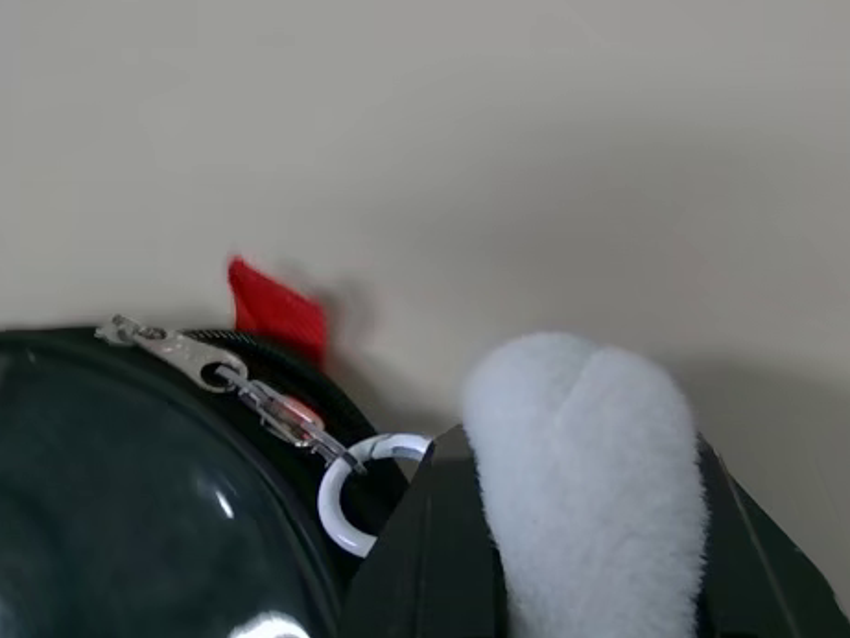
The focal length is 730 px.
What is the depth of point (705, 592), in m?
0.06
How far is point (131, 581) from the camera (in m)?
0.13
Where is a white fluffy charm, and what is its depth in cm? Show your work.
Pixel: (585, 463)
Edge pixels: (507, 587), (704, 559)
Size in pixels = √((704 − 507)² + (587 − 559)²) = 199 px
Physical size ≈ 1.7 cm
Depth = focal length × physical size ÷ size in pixels = 730 × 1.7 ÷ 199 = 6.2 cm
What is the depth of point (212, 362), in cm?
13.6
